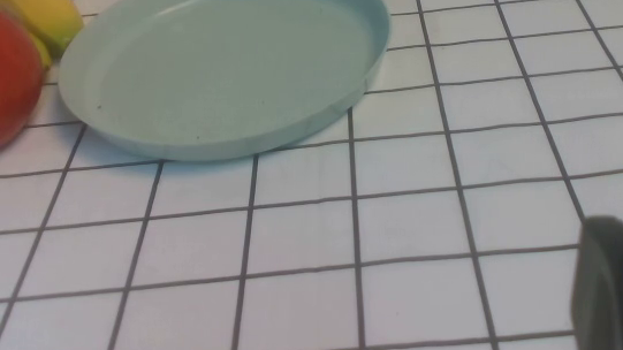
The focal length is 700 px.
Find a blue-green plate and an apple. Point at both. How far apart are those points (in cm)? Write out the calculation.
Blue-green plate: pixel (232, 61), depth ≈ 43.9 cm
Apple: pixel (21, 68), depth ≈ 38.4 cm
Offset across the image ≈ 10.4 cm
Depth offset = 43.9 - 38.4 = 5.5 cm
Total distance = √(offset across the image² + depth offset²) = √(10.4² + 5.5²) = 11.8 cm
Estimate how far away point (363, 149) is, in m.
0.37
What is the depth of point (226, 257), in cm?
31.8
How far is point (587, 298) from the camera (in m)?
0.11
